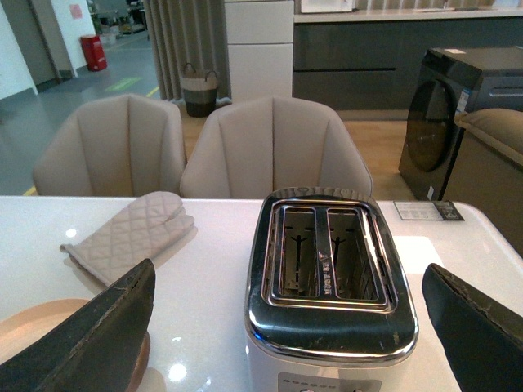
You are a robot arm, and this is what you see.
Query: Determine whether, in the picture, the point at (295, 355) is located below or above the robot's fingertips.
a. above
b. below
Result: b
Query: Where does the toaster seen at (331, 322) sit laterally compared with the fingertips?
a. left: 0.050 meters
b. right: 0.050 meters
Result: b
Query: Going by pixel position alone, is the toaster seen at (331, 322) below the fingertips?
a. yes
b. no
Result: a
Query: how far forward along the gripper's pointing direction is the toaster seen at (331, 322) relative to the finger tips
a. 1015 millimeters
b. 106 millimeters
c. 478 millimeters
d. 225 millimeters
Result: b
